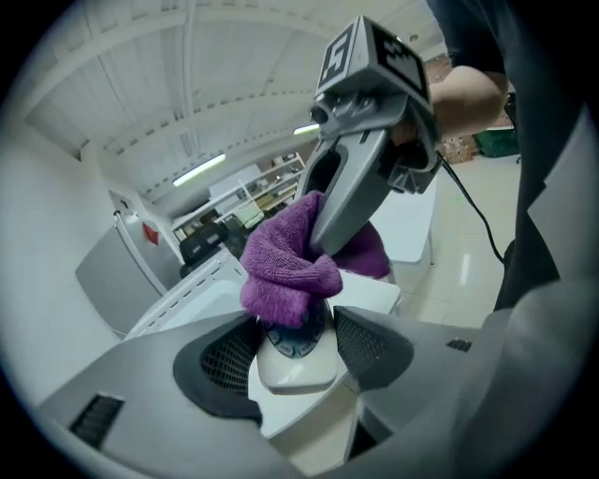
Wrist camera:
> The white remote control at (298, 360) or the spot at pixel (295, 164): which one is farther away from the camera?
spot at pixel (295, 164)
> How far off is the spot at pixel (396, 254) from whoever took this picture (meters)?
0.41
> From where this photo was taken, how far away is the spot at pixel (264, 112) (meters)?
2.46
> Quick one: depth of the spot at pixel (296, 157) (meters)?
3.90
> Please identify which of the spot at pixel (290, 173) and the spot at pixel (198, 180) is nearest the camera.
spot at pixel (198, 180)
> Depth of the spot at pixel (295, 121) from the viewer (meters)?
3.58
